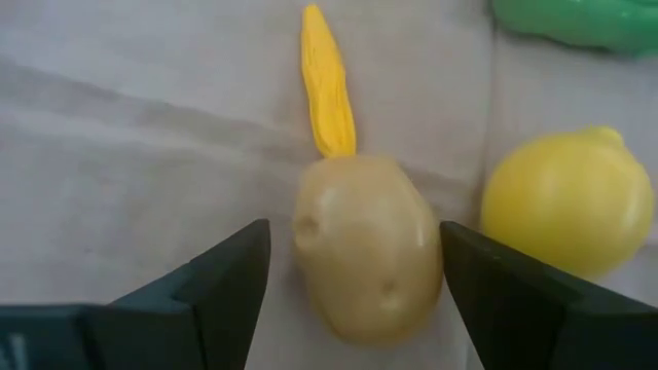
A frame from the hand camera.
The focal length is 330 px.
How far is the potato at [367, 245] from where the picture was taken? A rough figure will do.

3 in

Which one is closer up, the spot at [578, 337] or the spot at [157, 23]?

The spot at [578, 337]

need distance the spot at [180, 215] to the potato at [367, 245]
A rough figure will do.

3 in

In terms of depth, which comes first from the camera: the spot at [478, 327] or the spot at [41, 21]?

The spot at [478, 327]

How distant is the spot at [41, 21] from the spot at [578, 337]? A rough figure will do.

8 in

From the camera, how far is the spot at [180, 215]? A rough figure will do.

5 in

